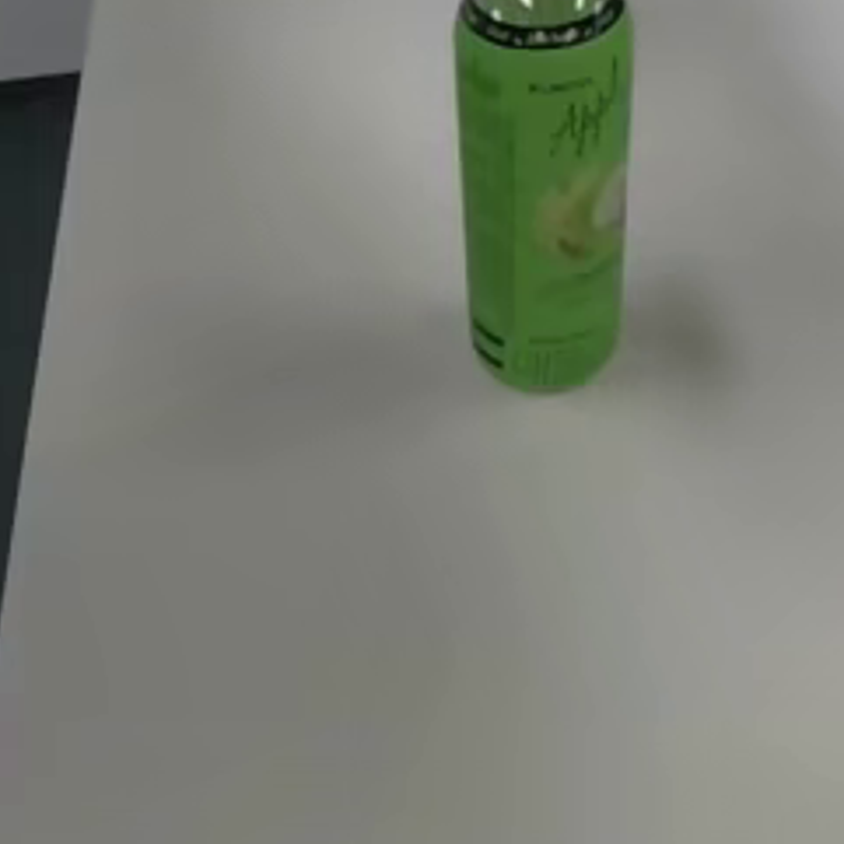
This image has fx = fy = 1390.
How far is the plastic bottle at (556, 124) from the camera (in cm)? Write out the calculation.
Actual size ≈ 6.0 cm
Endpoints: (457, 124), (632, 124)
Size in pixels = 632 − 457 = 175 px
Distance from the camera = focal length × actual size ÷ size in pixels = 1390 × 6.0 ÷ 175 = 47.7 cm
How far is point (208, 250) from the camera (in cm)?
61.0
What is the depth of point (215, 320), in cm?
58.1
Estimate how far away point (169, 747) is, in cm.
45.1
